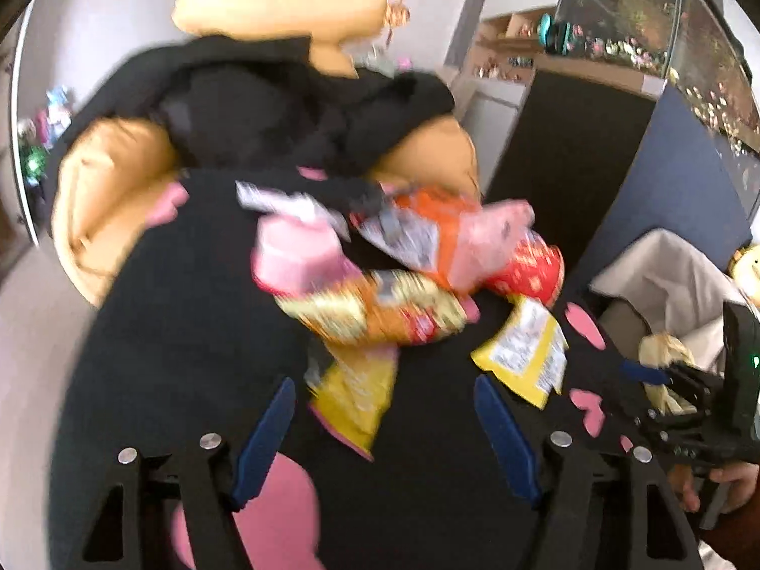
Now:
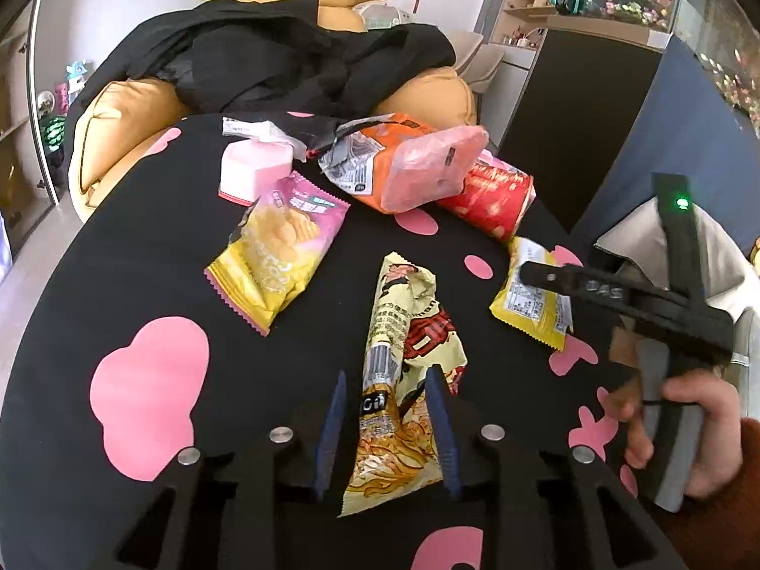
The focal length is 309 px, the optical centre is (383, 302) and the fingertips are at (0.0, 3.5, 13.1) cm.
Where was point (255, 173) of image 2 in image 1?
[302, 263]
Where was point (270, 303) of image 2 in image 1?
[366, 425]
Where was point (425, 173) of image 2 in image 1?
[487, 249]
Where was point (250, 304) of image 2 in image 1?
[354, 431]
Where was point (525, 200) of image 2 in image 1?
[560, 274]
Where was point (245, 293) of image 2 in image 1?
[349, 422]
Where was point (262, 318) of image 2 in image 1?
[364, 443]
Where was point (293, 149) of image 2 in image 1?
[336, 227]
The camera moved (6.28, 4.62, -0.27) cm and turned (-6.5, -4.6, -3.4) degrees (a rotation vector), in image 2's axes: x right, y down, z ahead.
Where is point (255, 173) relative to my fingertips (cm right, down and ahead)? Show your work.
Match in image 1: (302, 263)
Lens distortion: too large to triangulate
Depth by eye: about 20.1 cm
Right of the camera: about -9.5 cm
Down from the camera: about -9.6 cm
From the fingertips = (right, down, depth) - fingertips = (-9.5, -9.6, 20.1) - (0.0, 3.5, 13.1) = (-9.5, -13.1, 7.0) cm
Between the fingers? no
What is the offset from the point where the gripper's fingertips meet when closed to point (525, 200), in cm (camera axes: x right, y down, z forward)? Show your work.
Match in image 1: (560, 274)
Lens distortion: too large to triangulate
Depth by eye: about 24.3 cm
Right of the camera: about 12.7 cm
Down from the camera: about -9.1 cm
From the fingertips = (right, down, depth) - fingertips = (12.7, -9.1, 24.3) - (0.0, 3.5, 13.1) = (12.7, -12.6, 11.2) cm
Between the fingers? no
